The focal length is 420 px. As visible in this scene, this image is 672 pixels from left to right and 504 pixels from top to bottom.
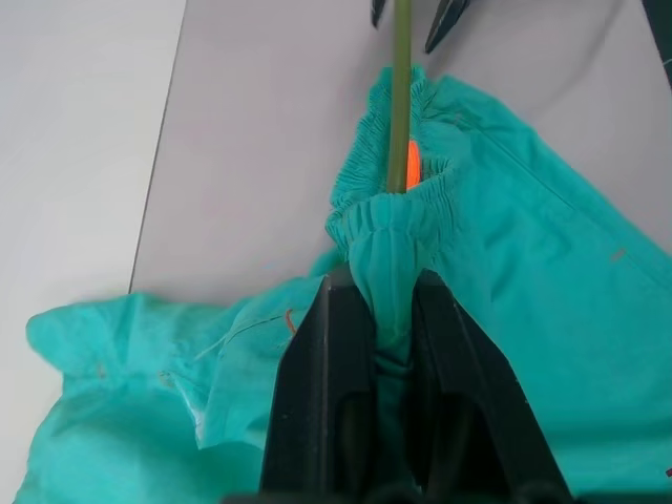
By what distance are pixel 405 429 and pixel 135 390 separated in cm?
20.8

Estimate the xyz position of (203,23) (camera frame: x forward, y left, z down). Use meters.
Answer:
(0.359, 0.114, -0.203)

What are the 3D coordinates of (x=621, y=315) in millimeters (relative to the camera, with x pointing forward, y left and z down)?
(216, -152, 32)

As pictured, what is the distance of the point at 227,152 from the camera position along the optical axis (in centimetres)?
30.8

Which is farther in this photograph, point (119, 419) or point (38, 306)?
point (38, 306)

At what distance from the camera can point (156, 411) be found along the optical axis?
0.220 meters

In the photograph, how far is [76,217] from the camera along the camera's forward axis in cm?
30.9

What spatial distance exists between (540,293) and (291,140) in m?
0.194

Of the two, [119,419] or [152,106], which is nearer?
[119,419]

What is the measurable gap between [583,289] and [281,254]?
178 mm

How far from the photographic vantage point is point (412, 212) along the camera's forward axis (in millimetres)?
76

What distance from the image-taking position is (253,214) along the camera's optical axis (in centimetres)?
28.7

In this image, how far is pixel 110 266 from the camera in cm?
29.1

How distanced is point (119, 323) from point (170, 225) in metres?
0.084

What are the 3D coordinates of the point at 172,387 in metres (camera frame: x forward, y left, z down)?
(0.223, 0.087, 0.072)

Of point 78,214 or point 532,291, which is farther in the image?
point 78,214

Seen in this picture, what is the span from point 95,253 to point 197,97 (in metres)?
0.145

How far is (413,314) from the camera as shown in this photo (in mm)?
72

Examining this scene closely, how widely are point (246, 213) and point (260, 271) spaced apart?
1.76 inches

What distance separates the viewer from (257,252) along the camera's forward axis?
27.6cm

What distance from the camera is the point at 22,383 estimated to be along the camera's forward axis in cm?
27.4
